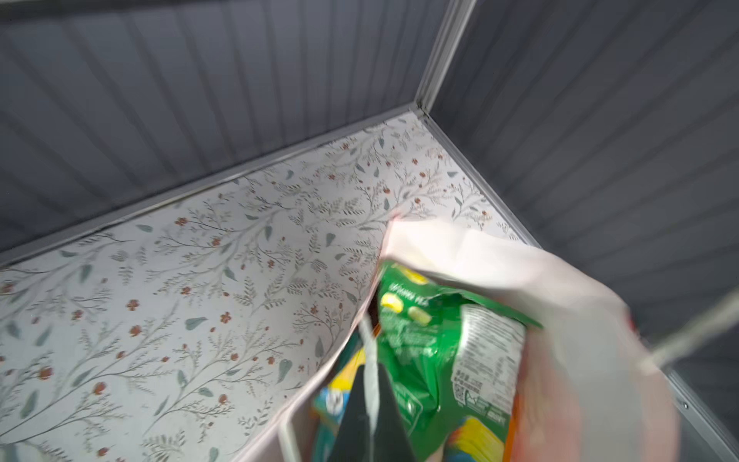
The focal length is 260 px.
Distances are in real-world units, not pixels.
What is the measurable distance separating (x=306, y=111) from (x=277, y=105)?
0.073 meters

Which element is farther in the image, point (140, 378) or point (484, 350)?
point (140, 378)

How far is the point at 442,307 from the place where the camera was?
0.580ft

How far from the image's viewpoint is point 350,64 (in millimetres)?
537

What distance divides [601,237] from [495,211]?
0.206m

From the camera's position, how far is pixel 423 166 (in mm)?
640

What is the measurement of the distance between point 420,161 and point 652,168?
41.0 centimetres

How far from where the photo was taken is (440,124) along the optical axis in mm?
766

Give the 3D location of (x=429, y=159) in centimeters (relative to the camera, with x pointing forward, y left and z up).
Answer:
(65.3, -15.2, 16.8)

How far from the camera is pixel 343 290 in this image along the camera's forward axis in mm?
480

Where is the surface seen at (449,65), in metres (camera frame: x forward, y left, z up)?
(0.660, -0.205, 0.394)

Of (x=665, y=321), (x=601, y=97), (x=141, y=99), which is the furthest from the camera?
(x=665, y=321)

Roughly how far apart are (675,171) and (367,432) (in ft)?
2.000

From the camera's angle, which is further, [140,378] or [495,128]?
[495,128]

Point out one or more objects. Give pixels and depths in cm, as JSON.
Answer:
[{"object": "green packet", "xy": [424, 352], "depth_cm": 16.2}]

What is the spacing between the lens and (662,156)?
41.3cm

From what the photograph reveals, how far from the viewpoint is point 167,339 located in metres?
0.399

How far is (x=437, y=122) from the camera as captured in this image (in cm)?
77.1
